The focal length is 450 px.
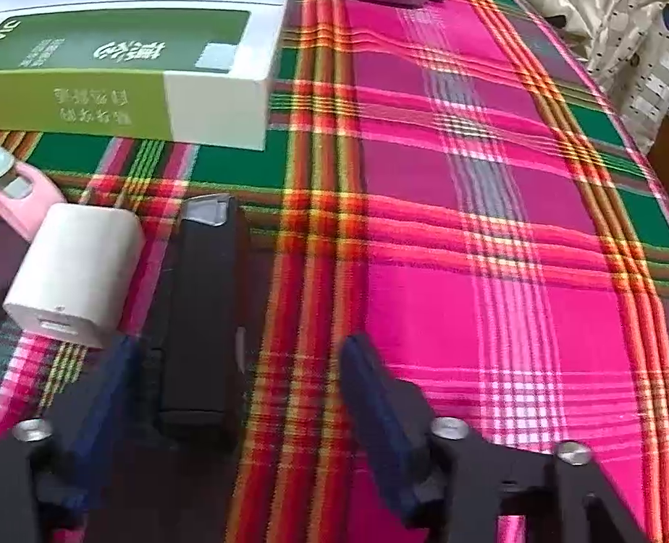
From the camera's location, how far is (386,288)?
0.146 meters

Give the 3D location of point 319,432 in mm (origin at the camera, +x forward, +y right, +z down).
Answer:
(117, -3, 44)

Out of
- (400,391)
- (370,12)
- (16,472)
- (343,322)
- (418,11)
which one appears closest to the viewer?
(16,472)

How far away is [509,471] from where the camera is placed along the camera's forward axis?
7.7cm

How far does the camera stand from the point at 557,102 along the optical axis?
24.0 cm

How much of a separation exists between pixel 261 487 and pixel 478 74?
24.1 cm

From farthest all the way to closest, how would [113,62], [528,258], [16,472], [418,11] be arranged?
[418,11], [113,62], [528,258], [16,472]

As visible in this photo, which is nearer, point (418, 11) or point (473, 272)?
point (473, 272)

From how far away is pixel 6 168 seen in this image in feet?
0.399

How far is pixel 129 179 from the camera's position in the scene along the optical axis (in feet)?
0.506

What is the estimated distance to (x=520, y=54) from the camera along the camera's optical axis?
0.888 feet

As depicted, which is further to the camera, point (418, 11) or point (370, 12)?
point (418, 11)

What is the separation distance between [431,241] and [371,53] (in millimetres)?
128

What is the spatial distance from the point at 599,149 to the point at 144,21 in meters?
0.282

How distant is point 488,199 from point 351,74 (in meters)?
0.097

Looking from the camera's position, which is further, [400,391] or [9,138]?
[9,138]

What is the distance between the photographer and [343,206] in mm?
162

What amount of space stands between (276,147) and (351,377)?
0.346ft

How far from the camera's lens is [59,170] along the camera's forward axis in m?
0.152

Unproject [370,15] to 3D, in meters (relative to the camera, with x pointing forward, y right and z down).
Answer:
(0.258, 0.031, -0.165)

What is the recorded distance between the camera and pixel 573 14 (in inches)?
17.28

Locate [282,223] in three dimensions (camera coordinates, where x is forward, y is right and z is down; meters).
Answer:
(0.154, -0.018, -0.017)

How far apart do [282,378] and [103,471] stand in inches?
2.32
